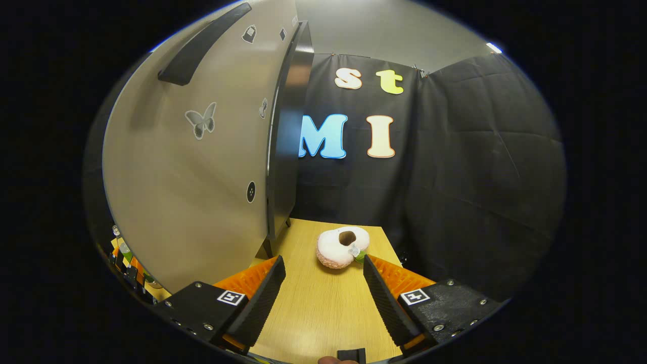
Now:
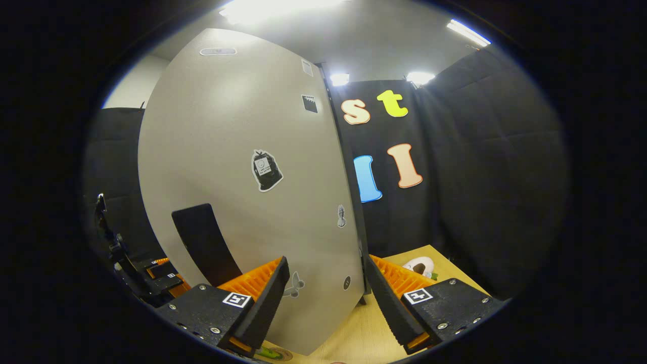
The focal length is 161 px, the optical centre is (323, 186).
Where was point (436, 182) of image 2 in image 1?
[411, 163]
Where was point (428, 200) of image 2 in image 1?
[396, 178]
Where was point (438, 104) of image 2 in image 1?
[437, 92]
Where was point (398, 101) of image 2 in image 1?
[397, 81]
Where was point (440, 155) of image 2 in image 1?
[422, 136]
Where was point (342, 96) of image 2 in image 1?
[341, 64]
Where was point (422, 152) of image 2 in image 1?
[404, 129]
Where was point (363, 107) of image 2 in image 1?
[358, 76]
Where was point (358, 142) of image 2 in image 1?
[339, 103]
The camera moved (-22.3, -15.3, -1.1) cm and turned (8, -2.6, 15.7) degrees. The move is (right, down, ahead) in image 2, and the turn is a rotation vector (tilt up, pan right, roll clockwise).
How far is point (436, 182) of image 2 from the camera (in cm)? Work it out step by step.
In image 1: (411, 163)
Lens distortion: too large to triangulate
Depth by eye ≈ 86.4 cm
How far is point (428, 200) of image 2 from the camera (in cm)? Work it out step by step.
In image 1: (396, 178)
Lens distortion: too large to triangulate
Depth by eye ≈ 86.7 cm
